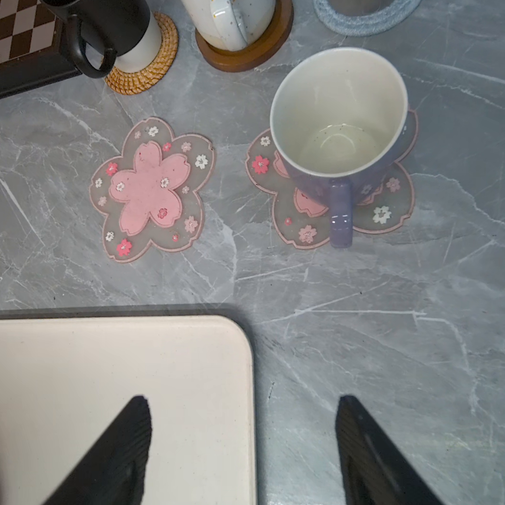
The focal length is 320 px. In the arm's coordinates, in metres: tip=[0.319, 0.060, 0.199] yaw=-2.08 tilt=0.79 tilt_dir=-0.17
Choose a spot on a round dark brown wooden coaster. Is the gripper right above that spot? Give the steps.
Round dark brown wooden coaster: at (241, 60)
Where the gripper would land: (312, 351)
Offset right in the image ≈ -0.054 m
Offset up in the image ≈ 0.270 m
Image right, in the arm's axes = (cos(yaw), sin(yaw)) = (cos(-2.08), sin(-2.08)) = (-0.487, -0.873)
Image up, in the arm's axes = (-sin(yaw), cos(yaw)) = (0.873, -0.487)
Move = offset right × image right + offset up × image up = -0.054 × (-0.487, -0.873) + 0.270 × (0.873, -0.487) = (0.262, -0.084) m
Target = tip + move = (0.319, 0.060) + (0.262, -0.084) = (0.581, -0.024) m
Distance to move = √(0.262² + (-0.084)²) = 0.275 m
Lined up (within 0.02 m)? 0.275 ≥ 0.02, so no
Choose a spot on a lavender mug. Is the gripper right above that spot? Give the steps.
Lavender mug: at (337, 114)
Where the gripper would land: (312, 351)
Offset right in the image ≈ 0.037 m
Offset up in the image ≈ 0.182 m
Image right, in the arm's axes = (cos(yaw), sin(yaw)) = (cos(-2.08), sin(-2.08)) = (-0.487, -0.873)
Image up, in the arm's axes = (-sin(yaw), cos(yaw)) = (0.873, -0.487)
Move = offset right × image right + offset up × image up = 0.037 × (-0.487, -0.873) + 0.182 × (0.873, -0.487) = (0.141, -0.121) m
Target = tip + move = (0.319, 0.060) + (0.141, -0.121) = (0.460, -0.061) m
Distance to move = √(0.141² + (-0.121)²) = 0.186 m
Lined up (within 0.02 m)? 0.186 ≥ 0.02, so no
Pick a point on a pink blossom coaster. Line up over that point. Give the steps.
Pink blossom coaster: at (145, 184)
Where the gripper would land: (312, 351)
Offset right in the image ≈ -0.168 m
Offset up in the image ≈ 0.158 m
Image right, in the arm's axes = (cos(yaw), sin(yaw)) = (cos(-2.08), sin(-2.08)) = (-0.487, -0.873)
Image up, in the arm's axes = (-sin(yaw), cos(yaw)) = (0.873, -0.487)
Move = offset right × image right + offset up × image up = -0.168 × (-0.487, -0.873) + 0.158 × (0.873, -0.487) = (0.220, 0.070) m
Target = tip + move = (0.319, 0.060) + (0.220, 0.070) = (0.539, 0.130) m
Distance to move = √(0.220² + 0.070²) = 0.231 m
Lined up before the move (within 0.02 m)? 0.231 ≥ 0.02, so no
